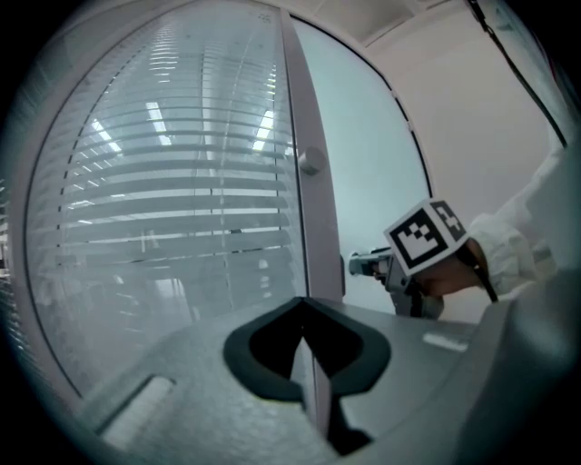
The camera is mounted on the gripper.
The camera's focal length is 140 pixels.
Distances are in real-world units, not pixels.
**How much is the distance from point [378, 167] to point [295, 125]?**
28.3 centimetres

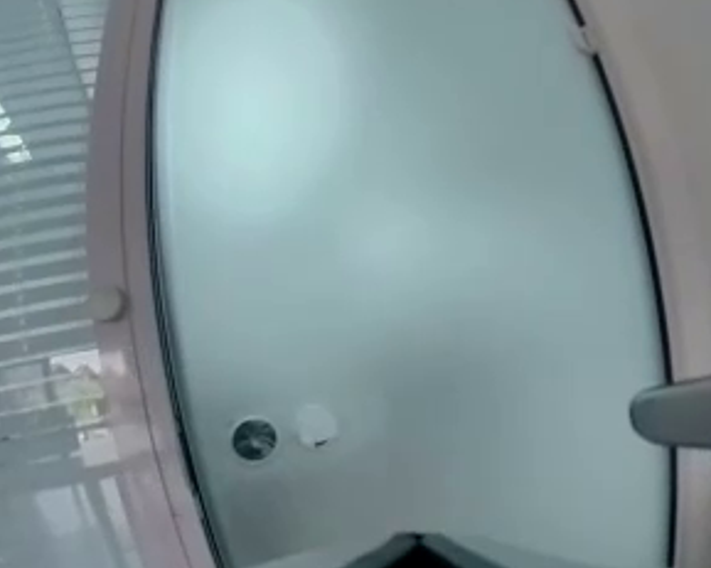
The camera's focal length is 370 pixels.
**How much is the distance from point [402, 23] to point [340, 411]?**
54.1 centimetres

